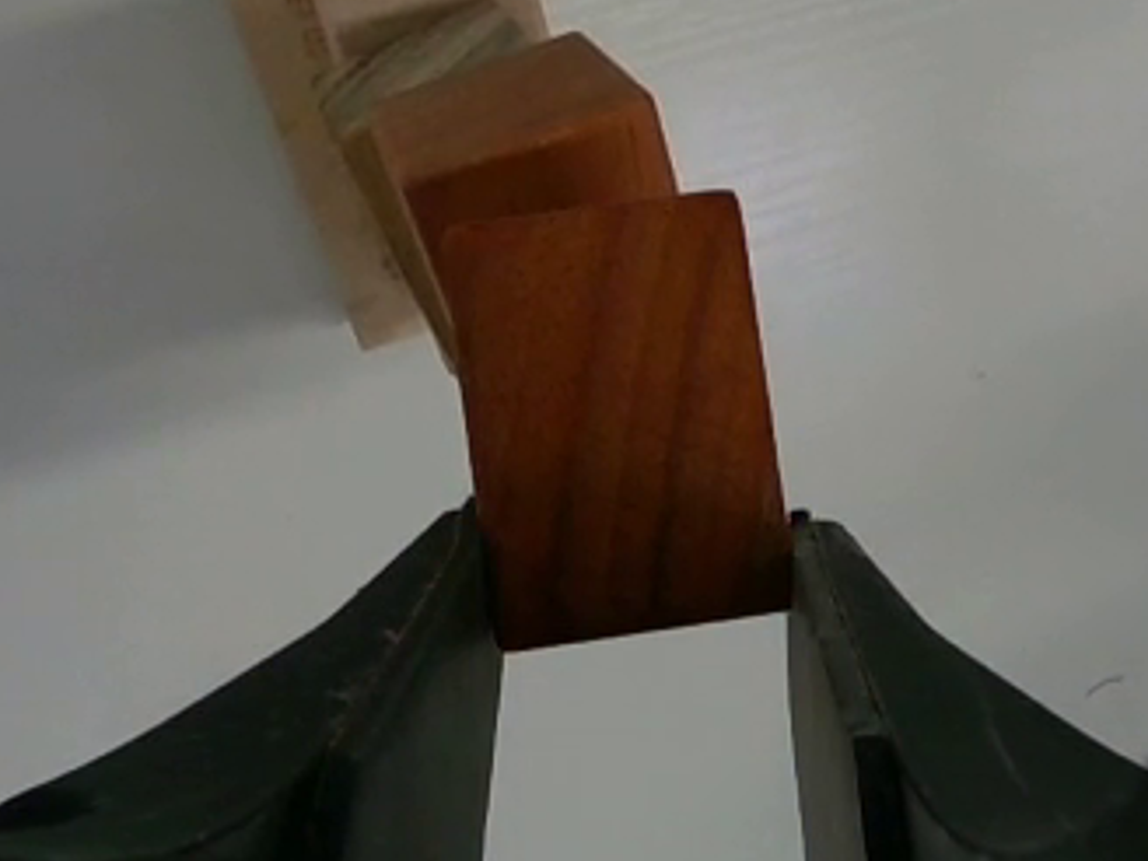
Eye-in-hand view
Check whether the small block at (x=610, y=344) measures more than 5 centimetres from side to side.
No.
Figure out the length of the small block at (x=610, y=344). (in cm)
4.3 centimetres end to end.
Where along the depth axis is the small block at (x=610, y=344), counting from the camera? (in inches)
Around 5.5 inches.
